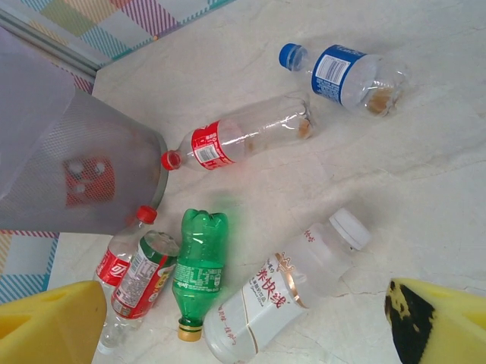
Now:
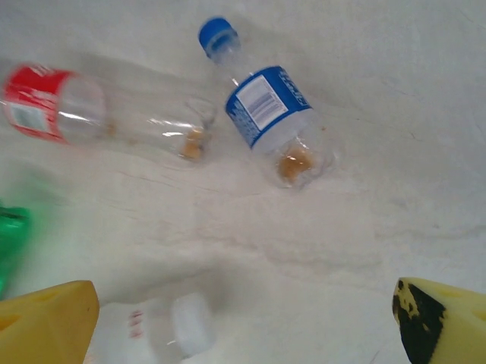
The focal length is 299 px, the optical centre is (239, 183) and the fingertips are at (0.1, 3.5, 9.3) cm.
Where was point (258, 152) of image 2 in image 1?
[350, 106]
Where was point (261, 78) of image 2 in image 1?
[325, 56]
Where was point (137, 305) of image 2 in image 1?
[306, 230]
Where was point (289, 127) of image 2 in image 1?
[360, 73]
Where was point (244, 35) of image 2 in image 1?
[307, 43]
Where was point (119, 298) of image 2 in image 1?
[292, 237]
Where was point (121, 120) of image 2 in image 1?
[254, 136]
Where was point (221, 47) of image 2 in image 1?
[294, 58]
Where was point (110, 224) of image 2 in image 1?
[272, 202]
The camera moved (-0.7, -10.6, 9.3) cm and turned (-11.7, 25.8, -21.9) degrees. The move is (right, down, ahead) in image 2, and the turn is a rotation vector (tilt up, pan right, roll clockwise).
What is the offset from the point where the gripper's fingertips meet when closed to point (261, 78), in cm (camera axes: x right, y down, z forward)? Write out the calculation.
Same point in image 1: (325, 56)
Lens distortion: small
Corrected for the turn = (325, 56) rotated by (11.7, -25.8, 21.9) degrees = (247, 7)
Disparity in y = 7 − 78 = -71 px
Pixels from centre = 7 − 183 = -176 px
Depth = (focal length × move down − pixels from centre × move ahead) ÷ disparity = (299 × (-10.6) − (-176) × 9.3) ÷ (-71) = (-3169.4 − (-1636.8)) ÷ (-71) = -1532.6 ÷ (-71) = 21.6 cm
Right of the camera = (x − centre x) × depth ÷ focal length = (261 − 239) × 21.6 ÷ 299 = 1.6 cm
Down from the camera = (y − centre y) × depth ÷ focal length = (78 − 183) × 21.6 ÷ 299 = -7.6 cm
Offset = (right, down, depth) − fingertips = (1.6, -7.6, 21.6) − (0.1, 3.5, 9.3) = (1.5, -11.1, 12.3) cm
Between the fingers? no
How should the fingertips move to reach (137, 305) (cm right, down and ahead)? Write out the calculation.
Same point in image 1: (306, 230)
Lens distortion: small
Corrected for the turn = (306, 230) rotated by (11.7, -25.8, 21.9) degrees = (161, 165)
Disparity in y = 165 − 305 = -140 px
Pixels from centre = 165 − 183 = -18 px
Depth = (focal length × move down − pixels from centre × move ahead) ÷ disparity = (299 × (-10.6) − (-18) × 9.3) ÷ (-140) = (-3169.4 − (-167.4)) ÷ (-140) = -3002 ÷ (-140) = 21.4 cm
Right of the camera = (x − centre x) × depth ÷ focal length = (137 − 239) × 21.4 ÷ 299 = -7.3 cm
Down from the camera = (y − centre y) × depth ÷ focal length = (305 − 183) × 21.4 ÷ 299 = 8.7 cm
Offset = (right, down, depth) − fingertips = (-7.3, 8.7, 21.4) − (0.1, 3.5, 9.3) = (-7.4, 5.2, 12.1) cm
Between the fingers? no
